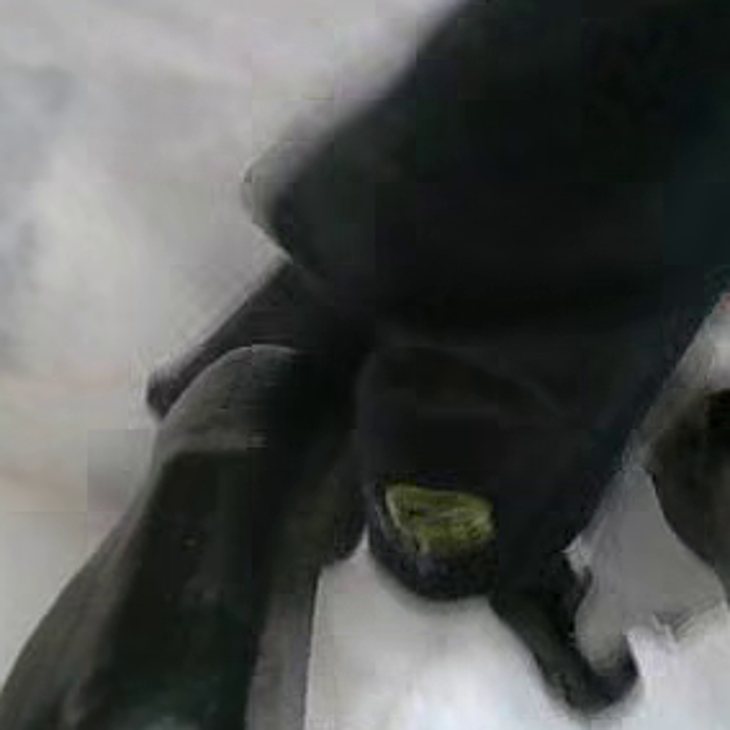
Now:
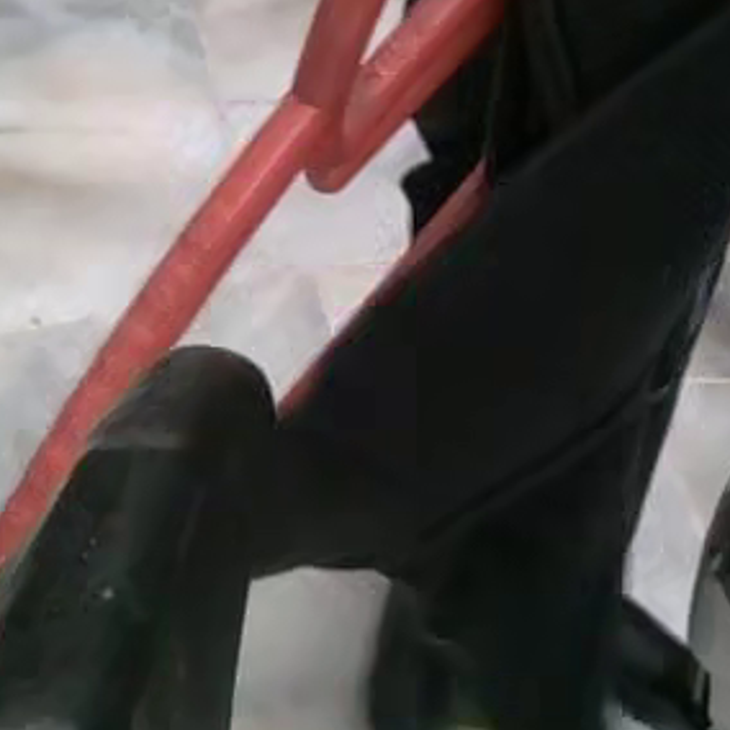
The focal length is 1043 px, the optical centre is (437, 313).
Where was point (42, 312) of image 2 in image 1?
[6, 47]
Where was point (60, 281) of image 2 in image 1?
[35, 24]
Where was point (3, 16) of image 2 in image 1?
out of view
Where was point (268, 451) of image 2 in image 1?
on the gripper
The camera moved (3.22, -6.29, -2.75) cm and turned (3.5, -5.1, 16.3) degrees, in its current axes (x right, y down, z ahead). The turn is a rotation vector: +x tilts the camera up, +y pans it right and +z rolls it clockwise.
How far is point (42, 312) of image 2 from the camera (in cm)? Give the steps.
Same point in image 1: (6, 47)
Lens distortion: small
With the camera's turn undone = (6, 47) rotated by (-3.5, 5.1, -16.3) degrees = (68, 233)
Shift in y = 233 - 312 = -79 px
Pixels from centre = 233 - 313 = -80 px
Depth = (focal length × move down - pixels from centre × move ahead) / shift = (1043 × (-6.29) - (-80) × (-2.75)) / (-79) = (-6560.47 - 220) / (-79) = -6780.47 / (-79) = 85.8 cm
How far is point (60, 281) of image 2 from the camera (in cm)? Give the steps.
Same point in image 1: (35, 24)
Lens distortion: small
With the camera's turn undone = (35, 24) rotated by (-3.5, 5.1, -16.3) degrees = (89, 204)
Shift in y = 204 - 281 = -77 px
Pixels from centre = 204 - 313 = -109 px
Depth = (focal length × move down - pixels from centre × move ahead) / shift = (1043 × (-6.29) - (-109) × (-2.75)) / (-77) = (-6560.47 - 299.75) / (-77) = -6860.22 / (-77) = 89.1 cm
